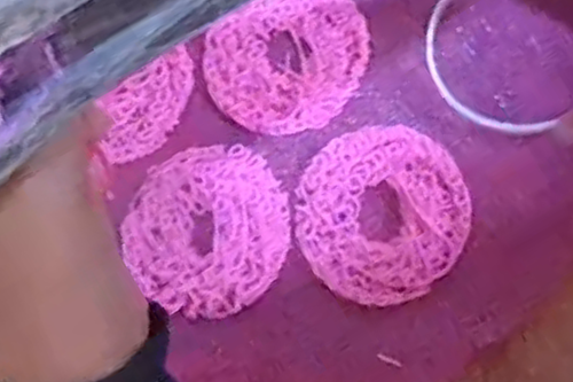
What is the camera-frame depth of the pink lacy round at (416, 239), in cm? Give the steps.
Edges: (383, 125), (383, 307)
True span across the view ~ 8.5 cm
Span in pixels = 307 - 125 = 182 px
Focal length ~ 790 px
Depth = focal length * true span / span in pixels = 790 * 8.5 / 182 = 36.9 cm
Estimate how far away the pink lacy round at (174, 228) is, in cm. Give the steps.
Edges: (204, 146), (205, 319)
True span across the view ~ 8.1 cm
Span in pixels = sqrt((205 - 204)**2 + (319 - 146)**2) = 173 px
Depth = focal length * true span / span in pixels = 790 * 8.1 / 173 = 37.0 cm
